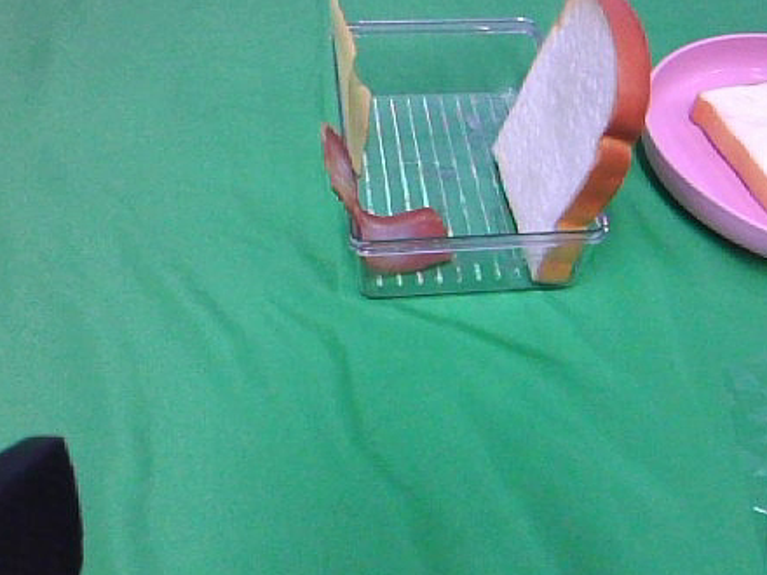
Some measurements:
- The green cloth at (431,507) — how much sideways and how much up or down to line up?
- right by 6 millimeters; down by 167 millimeters
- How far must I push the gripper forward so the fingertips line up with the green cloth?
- about 221 millimeters
